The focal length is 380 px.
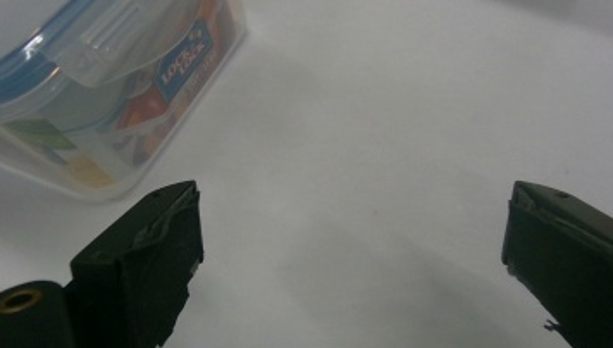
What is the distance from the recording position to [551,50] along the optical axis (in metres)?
0.17

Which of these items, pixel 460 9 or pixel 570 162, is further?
pixel 460 9

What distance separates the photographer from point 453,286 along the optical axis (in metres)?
0.13

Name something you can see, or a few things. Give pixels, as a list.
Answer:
- box (85,83)

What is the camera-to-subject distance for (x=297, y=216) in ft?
0.48

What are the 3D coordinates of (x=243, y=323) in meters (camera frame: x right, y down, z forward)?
(-0.022, 0.052, 0.129)

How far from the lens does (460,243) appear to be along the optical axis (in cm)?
13.5

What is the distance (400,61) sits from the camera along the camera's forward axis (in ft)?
0.59

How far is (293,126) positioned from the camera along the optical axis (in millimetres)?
165

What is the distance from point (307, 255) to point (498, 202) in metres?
0.08

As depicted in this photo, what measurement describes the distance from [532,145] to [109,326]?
0.16 m

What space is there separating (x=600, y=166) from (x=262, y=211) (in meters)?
0.14

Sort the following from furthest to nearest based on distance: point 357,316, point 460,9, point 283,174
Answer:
point 460,9 → point 283,174 → point 357,316

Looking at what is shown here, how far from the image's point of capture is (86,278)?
63 millimetres

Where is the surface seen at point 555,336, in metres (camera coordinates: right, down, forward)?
(0.081, 0.053, 0.118)

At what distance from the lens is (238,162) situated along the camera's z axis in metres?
0.16

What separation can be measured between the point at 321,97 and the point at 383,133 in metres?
0.03

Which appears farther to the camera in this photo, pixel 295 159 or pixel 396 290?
pixel 295 159
